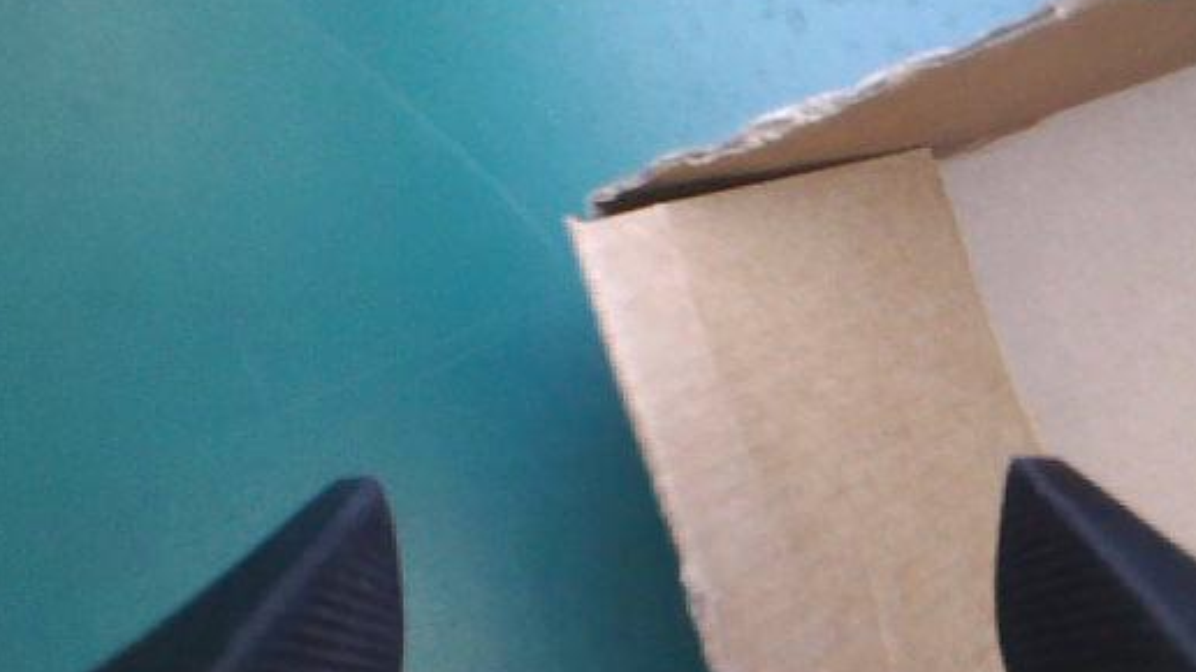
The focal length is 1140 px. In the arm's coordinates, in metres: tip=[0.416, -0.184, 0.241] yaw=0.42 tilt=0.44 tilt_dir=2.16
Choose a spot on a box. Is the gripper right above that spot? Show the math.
Box: at (1118, 237)
Going straight down, the gripper lands at: (746, 427)
Error right in the image: about 0.087 m
Error up in the image: about 0.043 m
Image right, in the arm's axes = (cos(yaw), sin(yaw)) = (cos(0.42), sin(0.42)) = (0.913, 0.408)
Image up, in the arm's axes = (-sin(yaw), cos(yaw)) = (-0.408, 0.913)
Move = error right * image right + error up * image up = 0.087 * (0.913, 0.408) + 0.043 * (-0.408, 0.913) = (0.062, 0.075) m
New position = tip + move = (0.416, -0.184) + (0.062, 0.075) = (0.478, -0.109) m
Length of the move = sqrt(0.062^2 + 0.075^2) = 0.097 m
Lined up (within 0.02 m)? 0.097 >= 0.02, so no
